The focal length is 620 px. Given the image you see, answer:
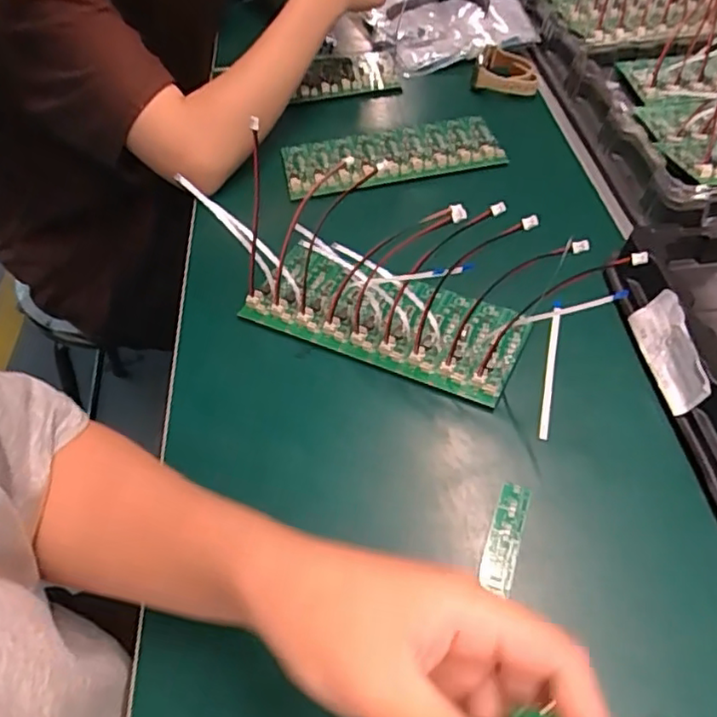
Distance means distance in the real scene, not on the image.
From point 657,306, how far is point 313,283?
237 millimetres

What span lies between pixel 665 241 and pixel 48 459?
40.5cm

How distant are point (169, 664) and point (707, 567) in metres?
0.277

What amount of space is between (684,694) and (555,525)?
9.7cm

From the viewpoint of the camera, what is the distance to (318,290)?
1.515ft

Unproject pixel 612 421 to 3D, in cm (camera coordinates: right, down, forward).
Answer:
(15.5, 3.8, 37.8)

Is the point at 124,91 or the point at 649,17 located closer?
the point at 124,91

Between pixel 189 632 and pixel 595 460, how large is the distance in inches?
9.64

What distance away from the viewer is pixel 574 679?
0.628ft

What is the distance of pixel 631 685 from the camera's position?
306mm

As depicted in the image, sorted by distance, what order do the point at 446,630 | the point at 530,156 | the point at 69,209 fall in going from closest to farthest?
1. the point at 446,630
2. the point at 530,156
3. the point at 69,209

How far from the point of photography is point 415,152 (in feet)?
1.844

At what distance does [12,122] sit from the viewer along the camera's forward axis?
1.897ft

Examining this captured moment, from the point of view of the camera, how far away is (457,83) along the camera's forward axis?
0.653m

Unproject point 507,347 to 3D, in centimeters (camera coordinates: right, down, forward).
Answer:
(10.0, -0.8, 41.7)

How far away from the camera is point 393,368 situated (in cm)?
41.4

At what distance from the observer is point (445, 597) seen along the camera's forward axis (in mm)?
206

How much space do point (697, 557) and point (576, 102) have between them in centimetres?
44.0

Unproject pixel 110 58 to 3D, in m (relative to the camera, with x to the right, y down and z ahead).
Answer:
(-0.208, -0.252, 0.521)

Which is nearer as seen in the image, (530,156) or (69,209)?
(530,156)

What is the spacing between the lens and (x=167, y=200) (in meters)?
0.583

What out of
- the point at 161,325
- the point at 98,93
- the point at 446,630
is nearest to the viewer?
the point at 446,630

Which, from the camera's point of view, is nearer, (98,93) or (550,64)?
(98,93)
